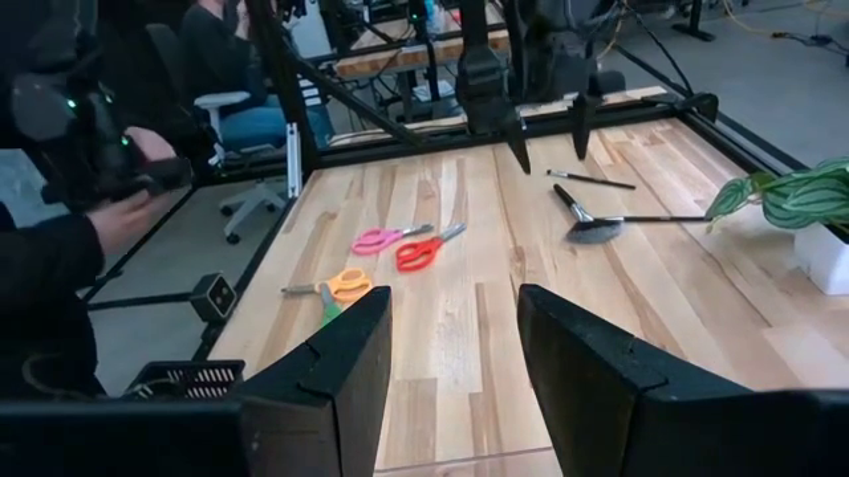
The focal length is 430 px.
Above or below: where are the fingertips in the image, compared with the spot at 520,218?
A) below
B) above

A) below

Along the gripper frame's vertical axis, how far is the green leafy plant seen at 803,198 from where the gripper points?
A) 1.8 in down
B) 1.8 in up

A) 1.8 in down

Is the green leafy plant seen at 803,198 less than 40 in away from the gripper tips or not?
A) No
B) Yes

B) Yes

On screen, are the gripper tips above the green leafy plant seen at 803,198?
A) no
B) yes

A) no

